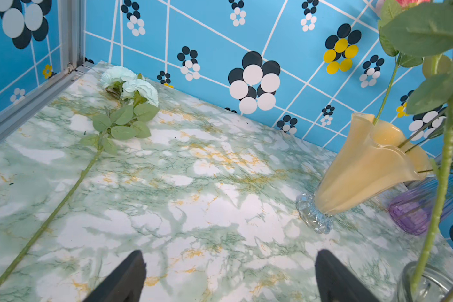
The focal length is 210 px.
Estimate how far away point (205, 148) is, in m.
0.507
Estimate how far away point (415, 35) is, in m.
0.148
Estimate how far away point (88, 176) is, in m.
0.344
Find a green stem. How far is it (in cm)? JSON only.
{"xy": [3, 277], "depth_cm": 22.8}
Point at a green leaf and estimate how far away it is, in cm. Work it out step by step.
Position in the image: (425, 30)
Edge pixels: (414, 6), (438, 53)
Span in the image = sqrt((438 - 414)**2 + (53 - 6)**2) = 53 px
True span ~ 3.4 cm
Distance = focal length * true span / span in the image = 210 * 3.4 / 53 = 13.5 cm
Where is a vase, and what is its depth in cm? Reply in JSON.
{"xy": [372, 165], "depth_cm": 34.8}
